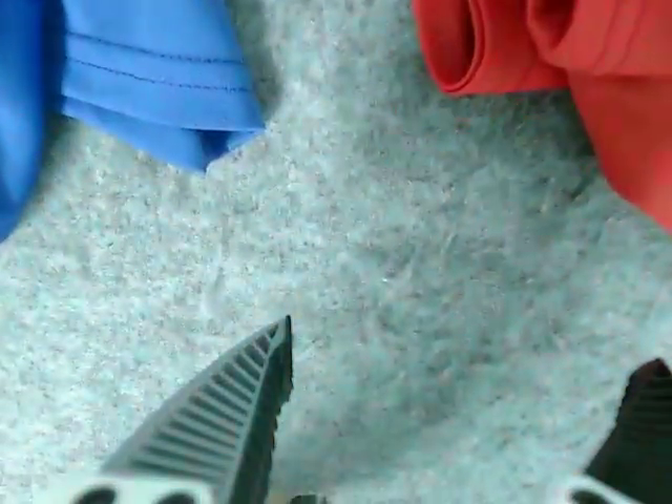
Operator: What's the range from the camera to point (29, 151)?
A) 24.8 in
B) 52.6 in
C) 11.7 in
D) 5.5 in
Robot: D
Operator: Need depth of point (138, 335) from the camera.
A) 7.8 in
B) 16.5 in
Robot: A
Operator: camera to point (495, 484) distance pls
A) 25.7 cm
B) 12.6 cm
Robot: A
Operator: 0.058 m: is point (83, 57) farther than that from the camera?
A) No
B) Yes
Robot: B
